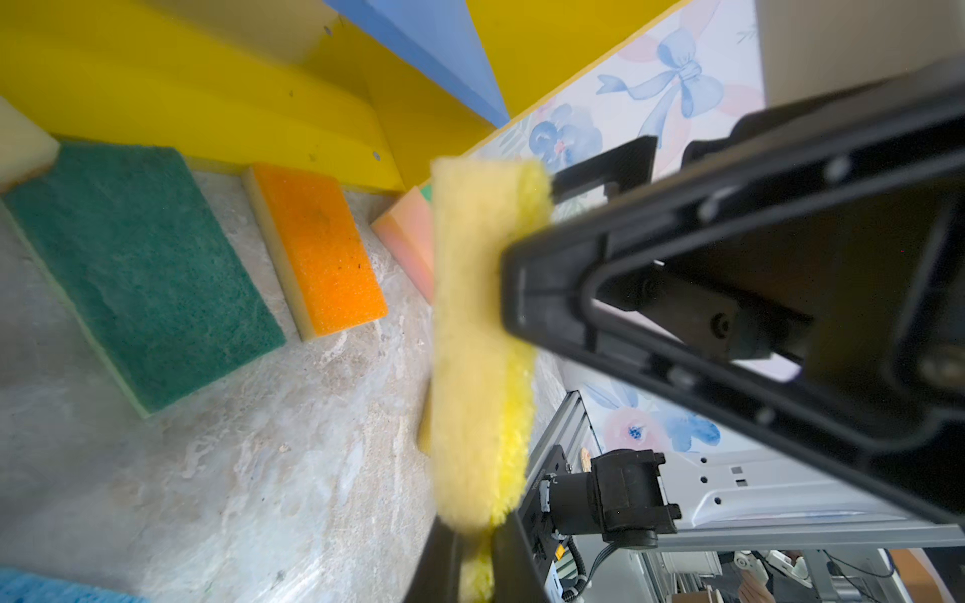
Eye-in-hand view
[request] Does a 37 mm opening suffice to grasp the orange sponge at (333, 294) across its width? Write 1 for yes and 0 for no.
[reply] 0
[request] Farther one, the green sponge at (115, 222) or the orange sponge at (333, 294)?
[reply] orange sponge
[request] Along whichever side is longest, how long is the orange sponge at (333, 294)? Use mm.
[reply] 116
